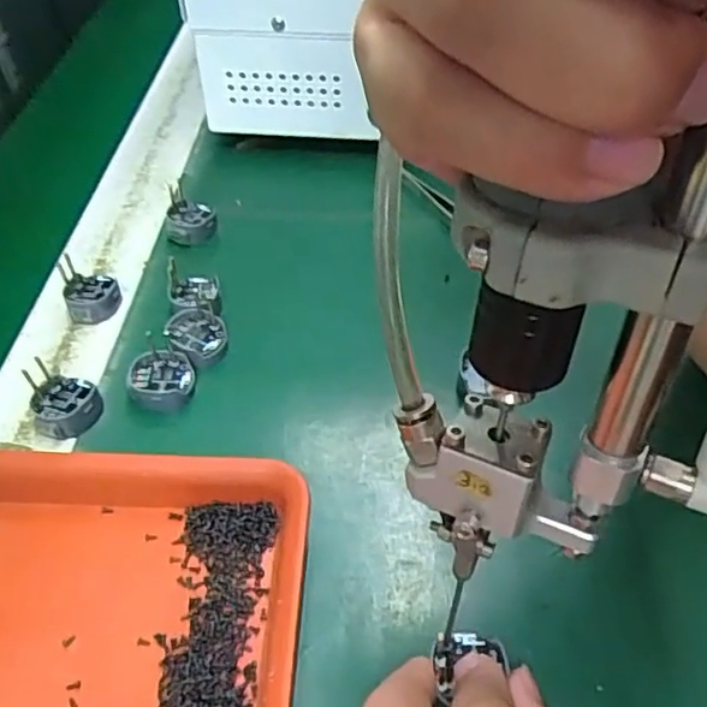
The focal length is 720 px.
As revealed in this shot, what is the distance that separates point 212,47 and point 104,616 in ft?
1.019

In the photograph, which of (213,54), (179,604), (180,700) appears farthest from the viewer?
(213,54)

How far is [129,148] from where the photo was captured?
0.463m

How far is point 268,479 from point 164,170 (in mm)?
260

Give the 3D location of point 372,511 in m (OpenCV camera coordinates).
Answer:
(0.007, 0.062, 0.283)

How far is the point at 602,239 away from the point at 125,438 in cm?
24.3

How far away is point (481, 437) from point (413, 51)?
0.314 feet

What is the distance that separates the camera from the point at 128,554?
268 mm

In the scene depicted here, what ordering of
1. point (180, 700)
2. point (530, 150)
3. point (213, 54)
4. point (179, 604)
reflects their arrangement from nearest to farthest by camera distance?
point (530, 150) < point (180, 700) < point (179, 604) < point (213, 54)

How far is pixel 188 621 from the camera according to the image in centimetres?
25.0

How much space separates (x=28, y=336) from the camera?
0.352m

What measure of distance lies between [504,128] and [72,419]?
0.245 meters

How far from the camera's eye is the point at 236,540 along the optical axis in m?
0.268

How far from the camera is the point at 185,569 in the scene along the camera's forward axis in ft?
0.861

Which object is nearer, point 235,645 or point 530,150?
point 530,150

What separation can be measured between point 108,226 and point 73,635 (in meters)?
0.240

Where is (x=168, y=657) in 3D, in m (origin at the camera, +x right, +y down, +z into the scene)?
(-0.062, 0.102, 0.241)

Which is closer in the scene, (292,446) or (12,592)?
(12,592)

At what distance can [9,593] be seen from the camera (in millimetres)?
258

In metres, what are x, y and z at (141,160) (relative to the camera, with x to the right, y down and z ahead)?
(-0.135, -0.122, 0.458)

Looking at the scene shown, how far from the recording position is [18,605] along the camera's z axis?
255 mm

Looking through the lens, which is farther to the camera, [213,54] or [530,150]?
[213,54]

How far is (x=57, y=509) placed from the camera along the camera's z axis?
281mm
